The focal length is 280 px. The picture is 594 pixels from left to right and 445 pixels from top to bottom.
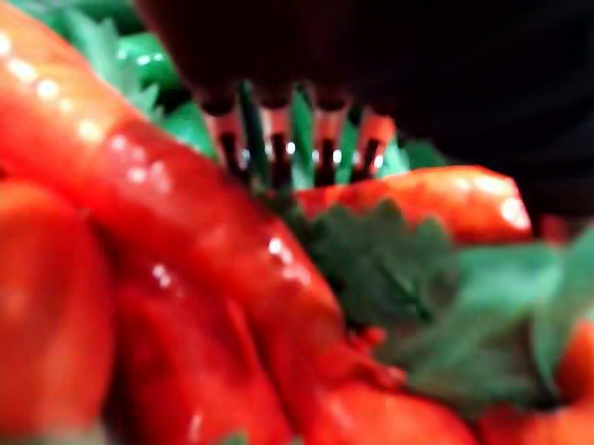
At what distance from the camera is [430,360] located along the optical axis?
0.301 ft

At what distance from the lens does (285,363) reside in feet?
0.303

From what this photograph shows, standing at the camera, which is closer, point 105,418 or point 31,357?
point 31,357

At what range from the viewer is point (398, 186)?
0.121 m

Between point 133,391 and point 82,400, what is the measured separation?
2.1 centimetres

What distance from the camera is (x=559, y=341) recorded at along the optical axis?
3.16 inches

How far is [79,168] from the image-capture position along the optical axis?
92 millimetres

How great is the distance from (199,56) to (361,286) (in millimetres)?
92

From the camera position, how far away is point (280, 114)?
0.105 m

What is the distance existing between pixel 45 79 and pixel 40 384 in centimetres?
9.8

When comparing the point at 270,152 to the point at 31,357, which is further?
the point at 270,152

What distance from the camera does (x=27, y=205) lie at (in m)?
0.074

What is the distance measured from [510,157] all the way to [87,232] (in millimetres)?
122

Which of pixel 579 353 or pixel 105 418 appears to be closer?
pixel 579 353

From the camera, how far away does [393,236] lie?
11.3 cm

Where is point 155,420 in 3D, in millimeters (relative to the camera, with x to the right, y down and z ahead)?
(-57, 72, 106)

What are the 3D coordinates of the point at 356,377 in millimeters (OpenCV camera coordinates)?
(16, 47, 89)

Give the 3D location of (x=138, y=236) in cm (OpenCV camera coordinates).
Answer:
(-5.6, 0.2, 9.4)

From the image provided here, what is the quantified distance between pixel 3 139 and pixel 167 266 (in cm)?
7.1

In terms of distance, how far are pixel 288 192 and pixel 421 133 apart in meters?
0.063

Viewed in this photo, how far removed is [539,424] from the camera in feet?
0.259
